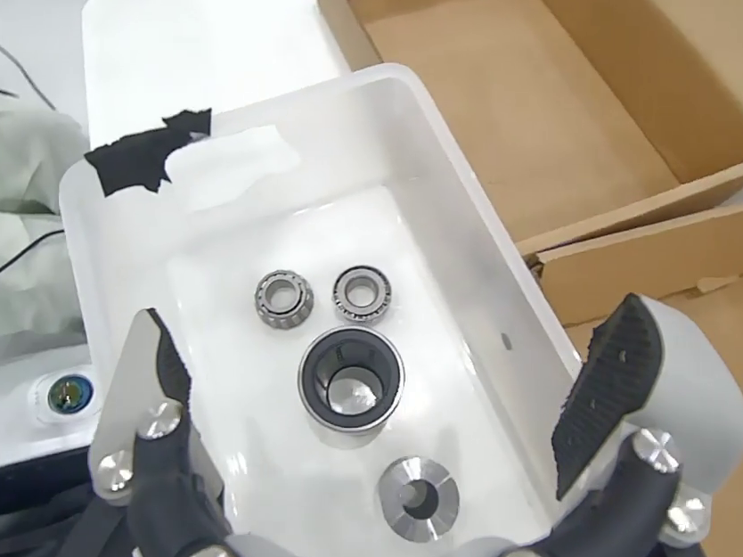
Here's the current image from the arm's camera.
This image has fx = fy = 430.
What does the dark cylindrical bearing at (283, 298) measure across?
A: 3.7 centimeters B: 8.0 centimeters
A
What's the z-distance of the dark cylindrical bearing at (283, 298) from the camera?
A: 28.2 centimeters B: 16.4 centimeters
A
